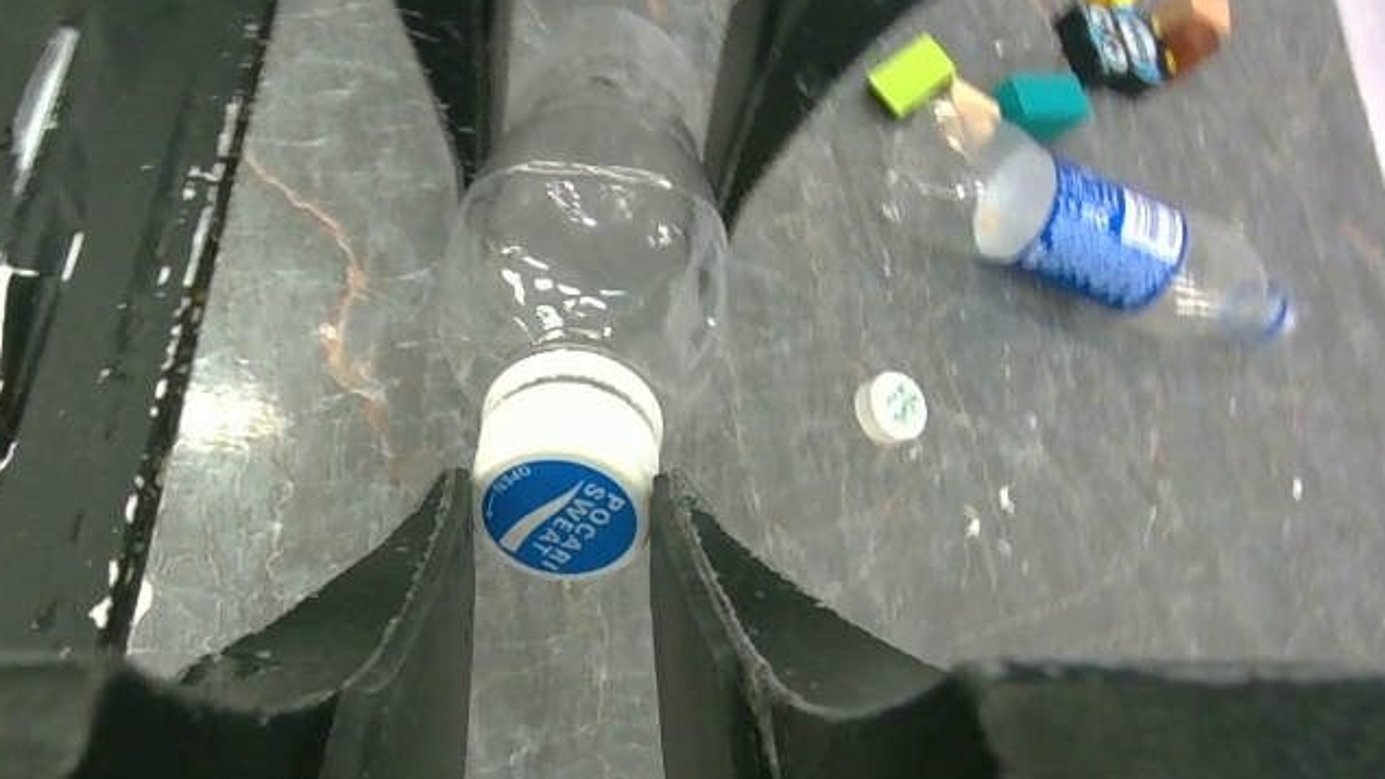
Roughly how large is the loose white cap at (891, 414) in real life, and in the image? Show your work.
Physical size ≈ 3.1 cm
Opposite edges: (882, 374), (899, 444)
Size in pixels = √((899 - 882)² + (444 - 374)²) = 72 px
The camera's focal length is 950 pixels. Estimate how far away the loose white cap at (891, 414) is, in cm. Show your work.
Distance = focal length × physical size / size in pixels = 950 × 3.1 / 72 = 40.9 cm
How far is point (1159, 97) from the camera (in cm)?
56.9
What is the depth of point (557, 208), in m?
0.177
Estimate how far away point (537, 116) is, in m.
0.202
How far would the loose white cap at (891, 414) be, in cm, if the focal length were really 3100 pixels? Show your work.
Distance = focal length × physical size / size in pixels = 3100 × 3.1 / 72 = 133.5 cm
